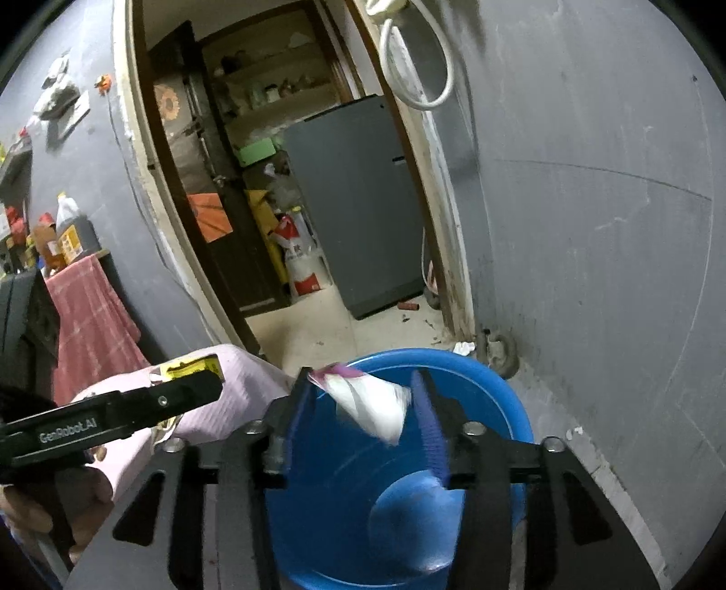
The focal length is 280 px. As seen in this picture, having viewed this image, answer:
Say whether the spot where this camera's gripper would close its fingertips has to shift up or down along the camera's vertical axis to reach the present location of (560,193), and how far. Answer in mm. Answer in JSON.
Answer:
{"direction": "up", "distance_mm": 234}

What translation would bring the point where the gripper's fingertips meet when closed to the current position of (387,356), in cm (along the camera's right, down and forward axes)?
(3.1, 2.6, 19.4)

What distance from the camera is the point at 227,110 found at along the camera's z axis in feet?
4.563

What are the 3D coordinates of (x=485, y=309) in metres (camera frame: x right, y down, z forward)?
(0.401, 0.022, 0.833)

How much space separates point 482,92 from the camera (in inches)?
17.43

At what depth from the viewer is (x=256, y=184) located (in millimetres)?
1482

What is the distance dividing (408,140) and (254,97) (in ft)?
4.926

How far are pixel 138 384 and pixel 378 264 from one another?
0.957 m

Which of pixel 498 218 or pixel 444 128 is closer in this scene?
pixel 444 128

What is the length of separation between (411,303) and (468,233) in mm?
514

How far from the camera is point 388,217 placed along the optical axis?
1043mm

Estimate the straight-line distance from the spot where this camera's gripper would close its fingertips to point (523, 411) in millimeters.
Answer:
158

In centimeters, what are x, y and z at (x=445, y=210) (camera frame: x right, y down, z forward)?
(22.6, -24.3, 68.6)

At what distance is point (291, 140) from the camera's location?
852mm

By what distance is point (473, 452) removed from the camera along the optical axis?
65mm

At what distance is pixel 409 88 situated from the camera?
53.4 centimetres

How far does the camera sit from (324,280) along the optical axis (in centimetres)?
166.5

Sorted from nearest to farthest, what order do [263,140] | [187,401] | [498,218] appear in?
[187,401] < [498,218] < [263,140]

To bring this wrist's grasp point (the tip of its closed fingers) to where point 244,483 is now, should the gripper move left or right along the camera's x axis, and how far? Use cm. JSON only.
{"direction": "left", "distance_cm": 2.9}

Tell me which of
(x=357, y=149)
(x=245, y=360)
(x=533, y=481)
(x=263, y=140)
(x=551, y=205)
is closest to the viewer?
(x=533, y=481)

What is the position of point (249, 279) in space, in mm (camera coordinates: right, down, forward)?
(-639, -133, 1527)

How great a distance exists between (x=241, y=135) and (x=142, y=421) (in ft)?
6.499

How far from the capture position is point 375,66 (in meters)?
0.588

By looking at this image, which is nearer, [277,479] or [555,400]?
[277,479]

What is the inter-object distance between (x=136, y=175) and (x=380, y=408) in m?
0.829

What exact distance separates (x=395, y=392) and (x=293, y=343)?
1183 mm

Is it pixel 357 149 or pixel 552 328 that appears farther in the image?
pixel 357 149
